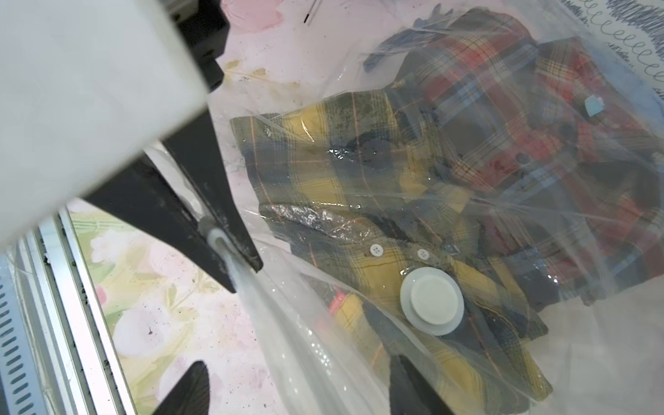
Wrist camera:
Work out how far the spot at (172,409) is from the camera's viewpoint. In mm, please. A rough figure will do.
=> 69
Of the spot at (113,334) and the spot at (649,16), which lies nearer to the camera?
=> spot at (113,334)
How far from the spot at (649,16) is the spot at (587,72) in mm? A rough figure will do.
=> 91
Find the depth of the spot at (587,72). In mm, please. A rough figure will do.
=> 411
How far into the scene is the spot at (436,118), counting from the camera in mm? A rough figure will do.
=> 376
how far between the spot at (113,334) and the spot at (501,17)
In mm, please. A rough figure will do.
=> 610
